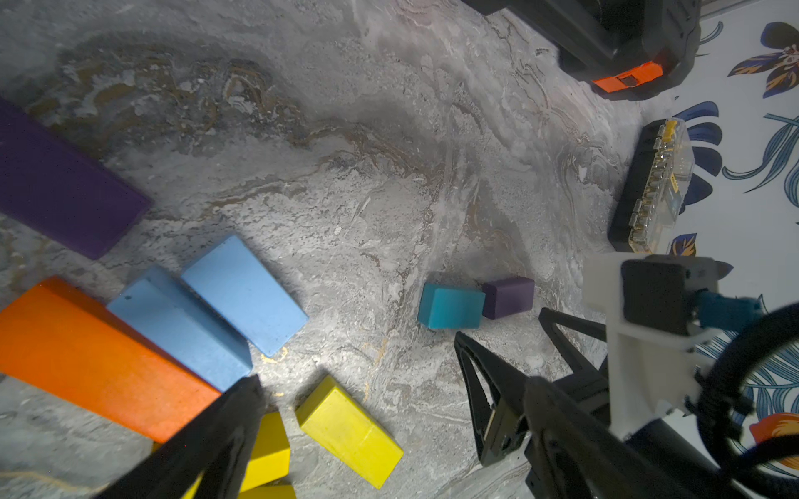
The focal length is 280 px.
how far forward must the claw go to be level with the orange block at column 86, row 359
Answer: 1.7 cm.
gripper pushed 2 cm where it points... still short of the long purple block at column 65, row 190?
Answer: Yes.
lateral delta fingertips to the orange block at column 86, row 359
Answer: Left: 12.3 cm.
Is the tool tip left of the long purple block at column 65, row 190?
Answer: No.
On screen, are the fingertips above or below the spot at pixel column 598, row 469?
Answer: Above.
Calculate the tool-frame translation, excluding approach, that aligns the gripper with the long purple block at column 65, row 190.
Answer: Left: 12.2 cm and up: 5.6 cm.
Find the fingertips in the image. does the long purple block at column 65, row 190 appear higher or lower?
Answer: Higher.
